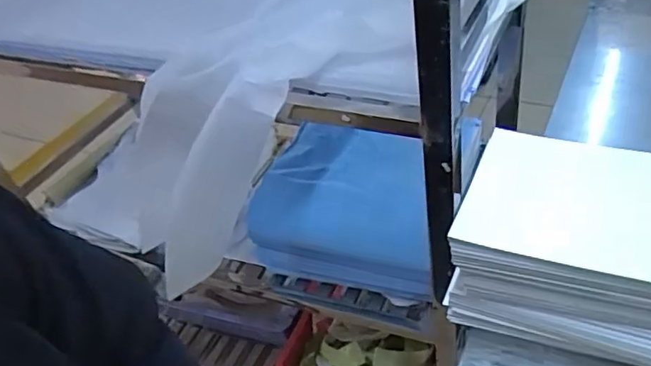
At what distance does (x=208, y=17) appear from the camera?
3.720 ft

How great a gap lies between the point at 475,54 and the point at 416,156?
31.2 cm

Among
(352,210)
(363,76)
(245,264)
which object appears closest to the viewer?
(363,76)

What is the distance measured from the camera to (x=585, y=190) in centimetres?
69.7

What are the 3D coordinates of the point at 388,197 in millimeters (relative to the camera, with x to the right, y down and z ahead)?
(108, 25, 939)

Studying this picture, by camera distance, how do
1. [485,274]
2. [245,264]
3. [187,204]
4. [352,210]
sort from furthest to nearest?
1. [245,264]
2. [352,210]
3. [187,204]
4. [485,274]

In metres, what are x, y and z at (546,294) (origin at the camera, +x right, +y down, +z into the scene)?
(0.243, 0.122, 0.590)

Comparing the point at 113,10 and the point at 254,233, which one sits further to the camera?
the point at 113,10

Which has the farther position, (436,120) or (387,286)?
(387,286)

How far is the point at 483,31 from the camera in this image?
70.0 centimetres

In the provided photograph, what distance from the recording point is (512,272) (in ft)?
1.92

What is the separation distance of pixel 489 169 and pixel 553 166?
83mm

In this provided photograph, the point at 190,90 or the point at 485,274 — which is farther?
the point at 190,90

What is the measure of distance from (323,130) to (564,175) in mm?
477

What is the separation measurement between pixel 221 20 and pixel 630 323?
0.87 metres

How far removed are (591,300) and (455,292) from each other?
158 millimetres

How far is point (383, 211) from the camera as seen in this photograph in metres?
0.93

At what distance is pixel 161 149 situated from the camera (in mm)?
835

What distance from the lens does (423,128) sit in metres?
0.66

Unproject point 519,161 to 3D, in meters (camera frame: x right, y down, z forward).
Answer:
(0.254, -0.029, 0.715)

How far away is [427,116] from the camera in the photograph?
64.0 centimetres

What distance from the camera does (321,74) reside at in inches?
28.52

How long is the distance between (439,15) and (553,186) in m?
0.30
